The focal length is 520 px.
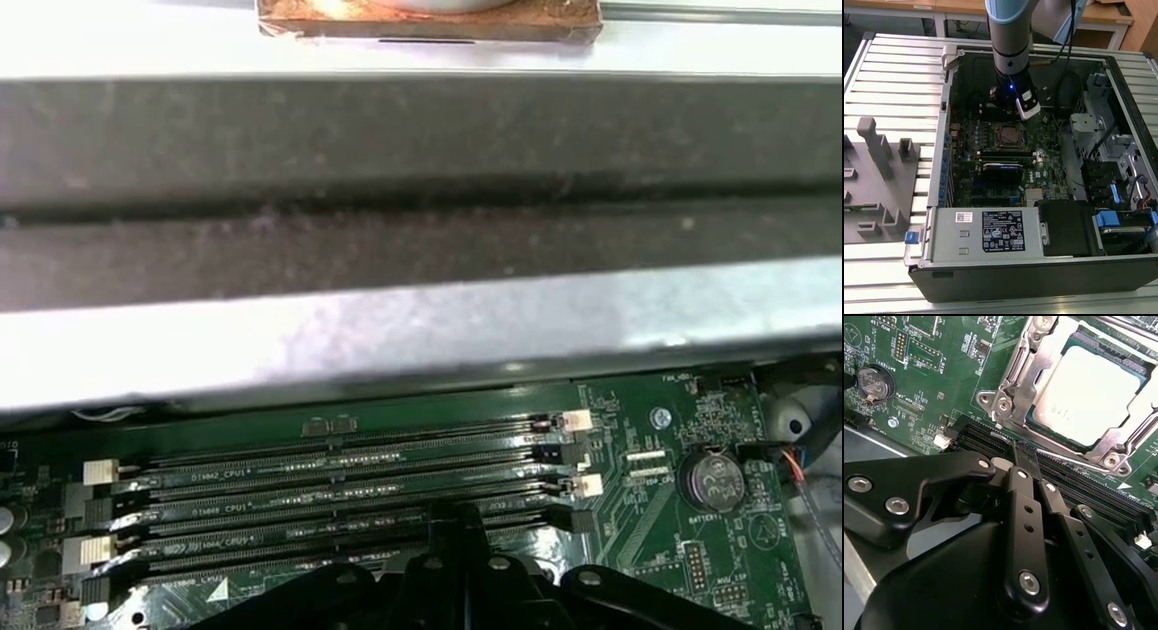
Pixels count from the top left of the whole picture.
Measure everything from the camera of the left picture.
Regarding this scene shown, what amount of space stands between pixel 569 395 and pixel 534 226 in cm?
16.3

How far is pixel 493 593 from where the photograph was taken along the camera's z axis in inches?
3.33

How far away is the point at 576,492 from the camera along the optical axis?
0.558 feet

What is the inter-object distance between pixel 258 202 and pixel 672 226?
0.026 meters

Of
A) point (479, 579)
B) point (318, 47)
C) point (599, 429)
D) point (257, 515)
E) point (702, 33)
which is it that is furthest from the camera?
point (702, 33)

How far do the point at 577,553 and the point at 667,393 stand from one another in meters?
0.067

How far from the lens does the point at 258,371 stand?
28 millimetres

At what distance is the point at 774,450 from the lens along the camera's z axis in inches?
7.13

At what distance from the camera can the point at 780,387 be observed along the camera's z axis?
190 millimetres

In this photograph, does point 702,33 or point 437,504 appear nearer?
point 437,504

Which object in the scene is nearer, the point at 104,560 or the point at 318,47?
the point at 104,560

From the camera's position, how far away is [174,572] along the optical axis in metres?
0.155

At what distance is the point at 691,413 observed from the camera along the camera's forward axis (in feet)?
0.633

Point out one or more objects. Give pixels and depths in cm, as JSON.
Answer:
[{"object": "case wall", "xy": [421, 197], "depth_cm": 3.1}]

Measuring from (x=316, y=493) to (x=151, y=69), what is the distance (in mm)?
185

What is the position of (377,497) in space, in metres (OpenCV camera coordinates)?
(-0.013, 0.057, 0.169)

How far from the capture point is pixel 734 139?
35mm

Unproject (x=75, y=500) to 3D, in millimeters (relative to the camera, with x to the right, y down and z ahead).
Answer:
(-99, 52, 149)
